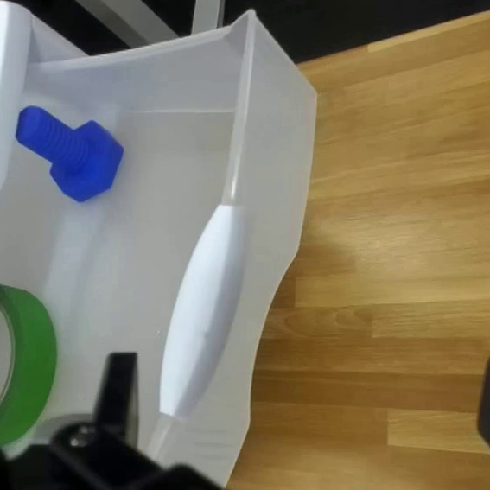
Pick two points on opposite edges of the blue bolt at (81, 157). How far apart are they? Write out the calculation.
True span ≈ 6.4 cm
Edge pixels: (36, 106), (109, 188)
Apparent span = √((109 - 36)² + (188 - 106)²) = 110 px
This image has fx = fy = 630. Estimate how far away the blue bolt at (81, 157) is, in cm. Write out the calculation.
Depth = focal length × true span / apparent span = 630 × 6.4 / 110 = 36.7 cm
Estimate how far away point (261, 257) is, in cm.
28.4
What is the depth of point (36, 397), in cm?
38.8
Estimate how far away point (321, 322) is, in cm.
54.0
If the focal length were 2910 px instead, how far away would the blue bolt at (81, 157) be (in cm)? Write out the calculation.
Depth = focal length × true span / apparent span = 2910 × 6.4 / 110 = 169.3 cm
